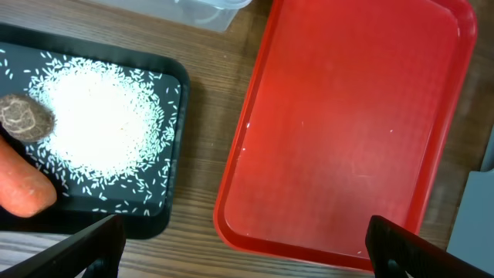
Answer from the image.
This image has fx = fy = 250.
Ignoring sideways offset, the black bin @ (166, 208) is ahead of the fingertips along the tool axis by 5.8 in.
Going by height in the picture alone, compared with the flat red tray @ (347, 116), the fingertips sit lower.
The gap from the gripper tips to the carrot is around 9.8 in.
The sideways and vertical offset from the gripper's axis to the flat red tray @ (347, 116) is 5.3 in right and 1.9 in down.
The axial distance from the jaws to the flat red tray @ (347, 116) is 9.8 in.
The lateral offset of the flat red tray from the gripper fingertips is 5.3 in right.
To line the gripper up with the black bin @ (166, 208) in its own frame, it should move 3.6 in left and 4.8 in down.
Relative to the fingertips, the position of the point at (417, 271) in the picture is lower.
